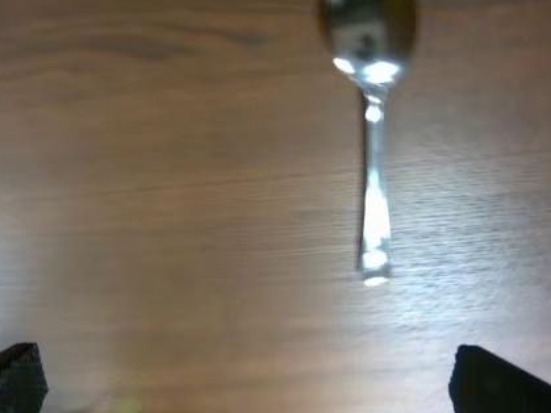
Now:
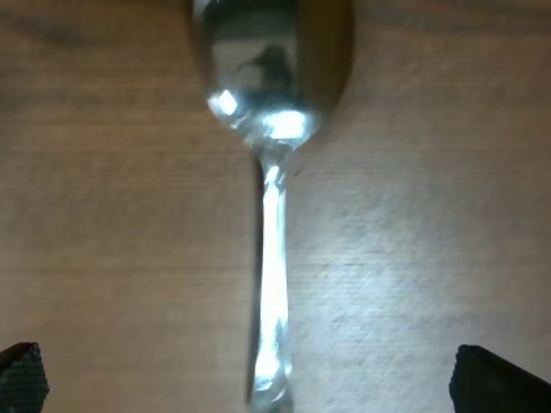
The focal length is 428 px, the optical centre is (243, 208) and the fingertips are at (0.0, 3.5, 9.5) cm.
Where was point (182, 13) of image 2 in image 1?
[316, 15]
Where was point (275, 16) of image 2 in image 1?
[370, 9]
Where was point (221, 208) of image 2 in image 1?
[338, 133]
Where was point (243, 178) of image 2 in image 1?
[353, 111]
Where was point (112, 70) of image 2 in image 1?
[277, 54]
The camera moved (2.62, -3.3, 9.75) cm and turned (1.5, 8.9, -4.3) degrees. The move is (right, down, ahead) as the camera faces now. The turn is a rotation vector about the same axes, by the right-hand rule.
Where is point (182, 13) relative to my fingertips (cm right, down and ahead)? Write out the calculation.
Match in image 1: (316, 15)
Lens distortion: small
Corrected for the turn = (316, 15) rotated by (-1.5, -8.9, 4.3) degrees = (262, 35)
Parallax in x = 262 - 182 = 80 px
Pixels from centre = 262 - 243 = 19 px
Depth = (focal length · move right - pixels from centre · move ahead) / parallax = (428 · 2.62 - 19 · 9.75) / 80 = (1121.36 - 185.25) / 80 = 936.11 / 80 = 11.7 cm
Right of the camera = (x - centre x) · depth / focal length = (182 - 243) · 11.7 / 428 = -1.7 cm
Down from the camera = (y - centre y) · depth / focal length = (13 - 208) · 11.7 / 428 = -5.3 cm
Offset = (right, down, depth) - fingertips = (-1.7, -5.3, 11.7) - (0.0, 3.5, 9.5) = (-1.7, -8.8, 2.2) cm
Between the fingers? no
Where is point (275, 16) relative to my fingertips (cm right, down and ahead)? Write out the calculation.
Match in image 1: (370, 9)
Lens distortion: small
Corrected for the turn = (370, 9) rotated by (-1.5, -8.9, 4.3) degrees = (313, 36)
Parallax in x = 313 - 275 = 38 px
Pixels from centre = 313 - 243 = 70 px
Depth = (focal length · move right - pixels from centre · move ahead) / parallax = (428 · 2.62 - 70 · 9.75) / 38 = (1121.36 - 682.5) / 38 = 438.86 / 38 = 11.5 cm
Right of the camera = (x - centre x) · depth / focal length = (275 - 243) · 11.5 / 428 = 0.9 cm
Down from the camera = (y - centre y) · depth / focal length = (16 - 208) · 11.5 / 428 = -5.2 cm
Offset = (right, down, depth) - fingertips = (0.9, -5.2, 11.5) - (0.0, 3.5, 9.5) = (0.9, -8.7, 2.0) cm
Between the fingers? no
